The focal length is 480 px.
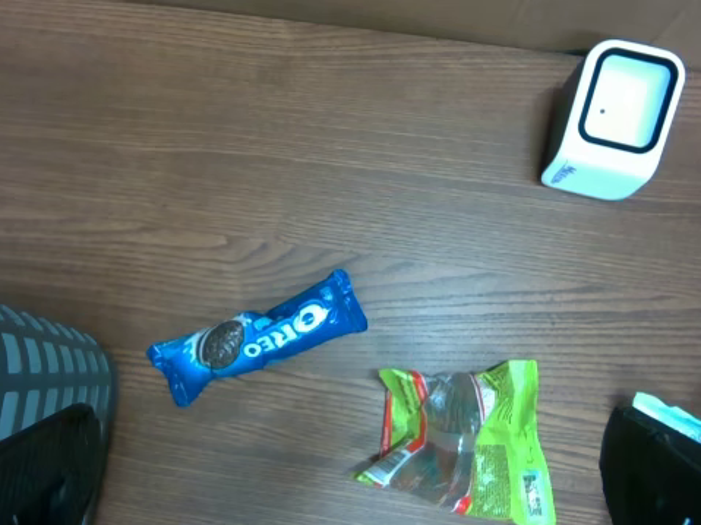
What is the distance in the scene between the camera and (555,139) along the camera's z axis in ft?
1.529

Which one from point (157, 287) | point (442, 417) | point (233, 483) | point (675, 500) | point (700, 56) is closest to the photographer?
point (675, 500)

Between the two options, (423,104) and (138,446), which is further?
(423,104)

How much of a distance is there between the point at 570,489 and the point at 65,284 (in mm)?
517

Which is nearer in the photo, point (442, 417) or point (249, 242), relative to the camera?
point (442, 417)

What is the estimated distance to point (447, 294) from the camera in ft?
1.531

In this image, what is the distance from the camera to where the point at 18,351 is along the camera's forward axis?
0.275m

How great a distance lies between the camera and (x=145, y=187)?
48.3cm

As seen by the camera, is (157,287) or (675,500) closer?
(675,500)

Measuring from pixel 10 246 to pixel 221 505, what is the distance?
329mm

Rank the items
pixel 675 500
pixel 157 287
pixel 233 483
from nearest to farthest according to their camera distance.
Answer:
pixel 675 500
pixel 233 483
pixel 157 287

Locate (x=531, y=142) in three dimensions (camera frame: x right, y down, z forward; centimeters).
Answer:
(19.0, -12.6, 50.1)

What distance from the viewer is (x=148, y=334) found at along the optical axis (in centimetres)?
45.3

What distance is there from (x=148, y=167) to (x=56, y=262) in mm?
131

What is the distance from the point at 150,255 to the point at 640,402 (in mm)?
492

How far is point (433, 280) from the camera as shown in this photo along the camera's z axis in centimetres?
46.9

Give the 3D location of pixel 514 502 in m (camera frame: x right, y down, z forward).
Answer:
(0.139, 0.204, 0.402)

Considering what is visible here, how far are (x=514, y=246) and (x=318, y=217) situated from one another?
0.199 m

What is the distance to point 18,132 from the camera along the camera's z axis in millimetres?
494

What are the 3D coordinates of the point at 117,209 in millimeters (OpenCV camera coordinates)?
(-237, -54, 478)

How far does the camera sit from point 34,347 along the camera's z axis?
0.975 ft

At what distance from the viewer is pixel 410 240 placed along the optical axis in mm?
477

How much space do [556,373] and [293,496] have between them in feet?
0.889
